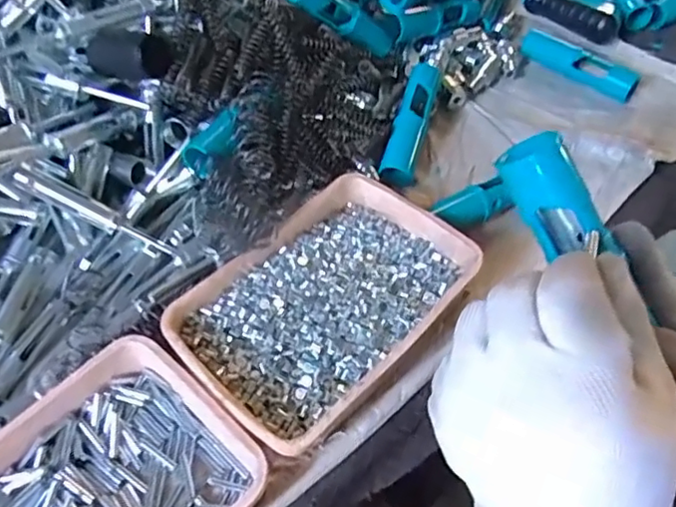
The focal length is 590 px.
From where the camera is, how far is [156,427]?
381 millimetres

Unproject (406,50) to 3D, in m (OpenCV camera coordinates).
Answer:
(0.068, -0.203, 0.591)

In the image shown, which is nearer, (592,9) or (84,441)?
(84,441)

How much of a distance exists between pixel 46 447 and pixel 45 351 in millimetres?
77

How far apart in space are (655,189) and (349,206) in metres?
0.265

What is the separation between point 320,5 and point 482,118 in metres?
0.189

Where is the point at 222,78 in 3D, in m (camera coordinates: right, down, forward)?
(-0.095, -0.144, 0.489)

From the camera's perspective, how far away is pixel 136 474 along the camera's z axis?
0.367 m

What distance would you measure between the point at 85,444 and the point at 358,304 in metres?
0.198

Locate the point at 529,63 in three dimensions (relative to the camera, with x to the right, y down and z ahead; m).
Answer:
(0.204, -0.202, 0.630)

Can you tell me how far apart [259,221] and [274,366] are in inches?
3.96

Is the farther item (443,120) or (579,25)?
(579,25)

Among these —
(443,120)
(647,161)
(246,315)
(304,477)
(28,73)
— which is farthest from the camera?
(443,120)

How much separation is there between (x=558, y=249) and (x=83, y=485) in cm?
30.6

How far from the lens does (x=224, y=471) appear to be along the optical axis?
36.4cm

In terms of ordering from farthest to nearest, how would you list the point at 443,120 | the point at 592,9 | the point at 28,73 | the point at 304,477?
the point at 592,9 > the point at 443,120 > the point at 28,73 > the point at 304,477

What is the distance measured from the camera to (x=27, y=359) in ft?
1.352

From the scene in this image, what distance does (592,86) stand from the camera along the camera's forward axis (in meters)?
0.598

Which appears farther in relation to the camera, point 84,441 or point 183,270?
point 183,270

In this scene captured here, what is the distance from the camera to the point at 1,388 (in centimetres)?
40.1

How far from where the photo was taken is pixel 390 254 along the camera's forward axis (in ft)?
1.478

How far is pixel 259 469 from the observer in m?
0.335

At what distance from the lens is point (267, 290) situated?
42.9cm
